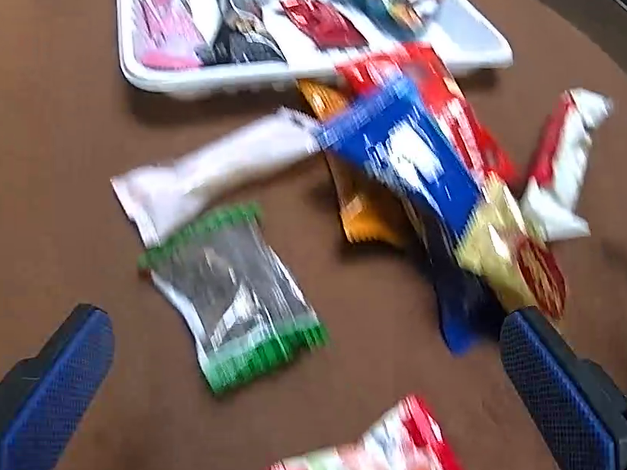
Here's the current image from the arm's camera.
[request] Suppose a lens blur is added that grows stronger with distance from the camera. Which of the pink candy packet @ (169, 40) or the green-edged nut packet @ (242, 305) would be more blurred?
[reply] The pink candy packet
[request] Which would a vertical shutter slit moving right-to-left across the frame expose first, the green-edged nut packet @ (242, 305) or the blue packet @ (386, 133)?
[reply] The blue packet
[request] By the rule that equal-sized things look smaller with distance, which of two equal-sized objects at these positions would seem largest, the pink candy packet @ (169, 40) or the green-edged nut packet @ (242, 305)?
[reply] The green-edged nut packet
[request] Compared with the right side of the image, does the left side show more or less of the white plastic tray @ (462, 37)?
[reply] Less
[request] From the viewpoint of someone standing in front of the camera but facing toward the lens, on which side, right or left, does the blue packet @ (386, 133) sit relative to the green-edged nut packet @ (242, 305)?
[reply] Left
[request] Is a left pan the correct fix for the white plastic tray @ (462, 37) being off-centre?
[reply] No
